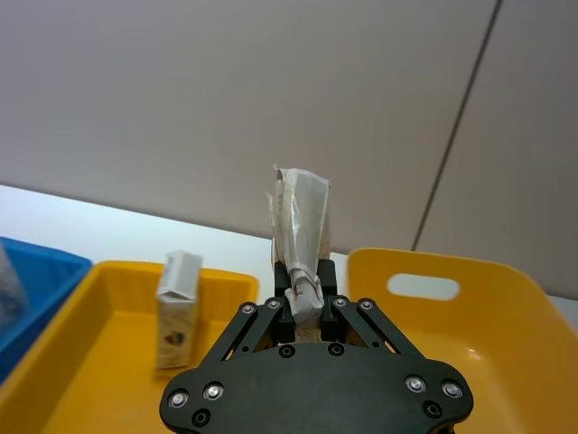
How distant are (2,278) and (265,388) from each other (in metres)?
0.332

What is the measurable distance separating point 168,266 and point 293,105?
0.840 ft

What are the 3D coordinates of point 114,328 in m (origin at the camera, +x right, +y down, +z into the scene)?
(-0.199, 0.126, 0.397)

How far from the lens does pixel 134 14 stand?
1.413 feet

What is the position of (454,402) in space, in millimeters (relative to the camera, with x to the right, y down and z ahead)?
(47, 53, 100)

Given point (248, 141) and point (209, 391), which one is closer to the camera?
point (209, 391)

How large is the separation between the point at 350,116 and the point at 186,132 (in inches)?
9.17

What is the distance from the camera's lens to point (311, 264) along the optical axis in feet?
0.515

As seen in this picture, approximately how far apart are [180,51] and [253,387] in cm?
44.7

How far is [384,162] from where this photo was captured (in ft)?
1.567

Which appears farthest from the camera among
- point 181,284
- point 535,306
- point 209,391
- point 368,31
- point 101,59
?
point 101,59

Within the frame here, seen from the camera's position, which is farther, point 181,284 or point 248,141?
point 248,141

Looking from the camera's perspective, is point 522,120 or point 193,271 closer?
point 193,271

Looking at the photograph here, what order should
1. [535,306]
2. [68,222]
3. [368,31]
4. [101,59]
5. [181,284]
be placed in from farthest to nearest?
[68,222] > [101,59] > [368,31] > [535,306] > [181,284]

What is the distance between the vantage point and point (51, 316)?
13.02 inches

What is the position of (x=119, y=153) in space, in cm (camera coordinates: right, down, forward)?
(-26.4, -9.8, 54.6)

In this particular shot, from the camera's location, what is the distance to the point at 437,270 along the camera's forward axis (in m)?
0.380

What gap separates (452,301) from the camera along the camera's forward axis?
1.339ft

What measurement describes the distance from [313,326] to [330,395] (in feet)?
0.174

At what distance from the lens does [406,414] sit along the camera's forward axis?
0.319ft

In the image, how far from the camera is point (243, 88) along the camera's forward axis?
0.459 m

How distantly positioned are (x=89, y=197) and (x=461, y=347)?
60.4cm

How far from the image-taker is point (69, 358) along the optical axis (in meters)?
0.335
